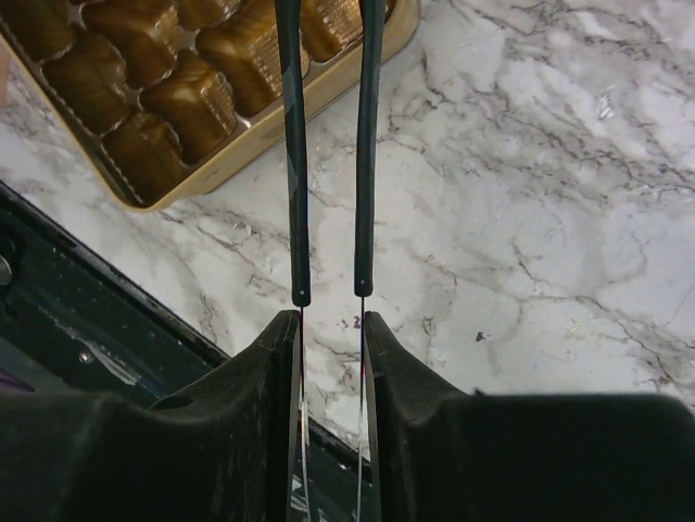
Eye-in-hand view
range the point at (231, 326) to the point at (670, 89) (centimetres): 29.5
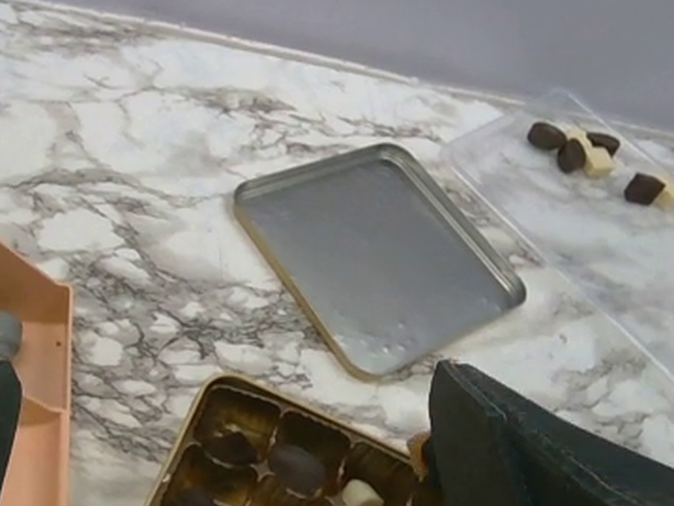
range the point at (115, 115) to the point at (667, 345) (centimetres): 49.3
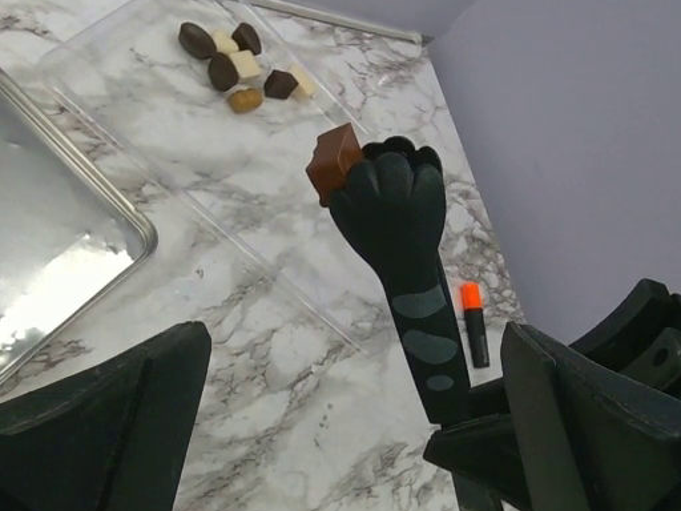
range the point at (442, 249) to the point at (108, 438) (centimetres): 58.9
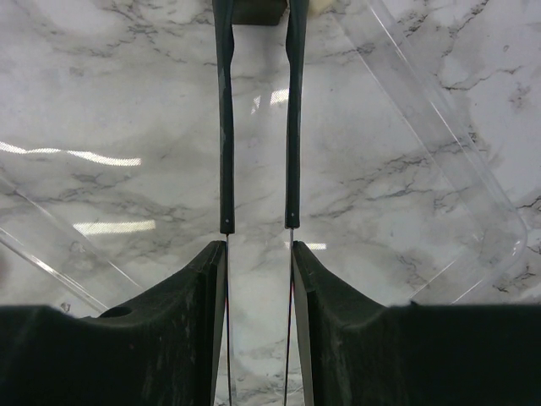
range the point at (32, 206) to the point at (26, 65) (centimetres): 8.1
